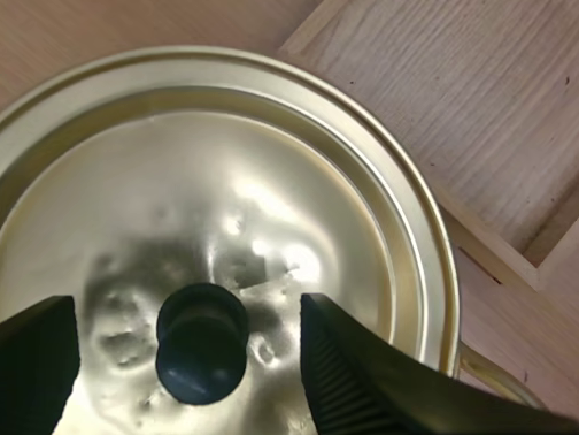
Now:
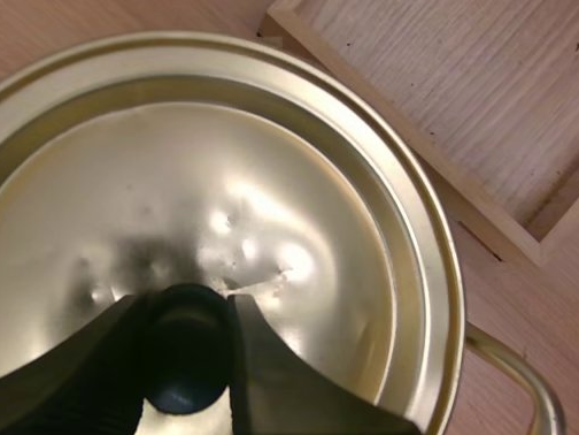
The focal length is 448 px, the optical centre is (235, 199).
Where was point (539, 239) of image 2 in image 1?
[536, 265]
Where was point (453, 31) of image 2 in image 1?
[450, 68]
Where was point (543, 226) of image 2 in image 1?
[540, 251]
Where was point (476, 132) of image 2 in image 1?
[474, 163]
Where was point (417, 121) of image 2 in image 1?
[418, 153]
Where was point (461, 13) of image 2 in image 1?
[457, 51]
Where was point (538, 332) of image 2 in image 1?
[538, 351]
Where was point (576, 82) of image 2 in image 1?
[566, 114]
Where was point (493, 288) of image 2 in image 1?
[494, 310]
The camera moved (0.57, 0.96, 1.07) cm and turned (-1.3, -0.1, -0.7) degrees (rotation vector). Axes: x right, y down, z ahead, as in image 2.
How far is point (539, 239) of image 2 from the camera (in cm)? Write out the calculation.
Match in image 1: (536, 265)
Lens distortion: small
With the camera's turn undone = (536, 265) rotated by (1.3, 0.1, 0.7) degrees = (535, 258)
Parallax in y = 258 − 239 = 19 px
Pixels from centre = 258 − 199 = 59 px
Depth = (focal length × move down − pixels from centre × move ahead) ÷ parallax = (448 × 0.96 − 59 × 1.07) ÷ 19 = (430.08 − 63.13) ÷ 19 = 366.95 ÷ 19 = 19.3 cm
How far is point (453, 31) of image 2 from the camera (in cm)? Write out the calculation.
Match in image 1: (450, 68)
Lens distortion: small
With the camera's turn undone = (450, 68) rotated by (1.3, 0.1, 0.7) degrees = (454, 59)
Parallax in y = 59 − 31 = 28 px
Pixels from centre = 59 − 199 = -140 px
Depth = (focal length × move down − pixels from centre × move ahead) ÷ parallax = (448 × 0.96 − (-140) × 1.07) ÷ 28 = (430.08 − (-149.8)) ÷ 28 = 579.88 ÷ 28 = 20.7 cm
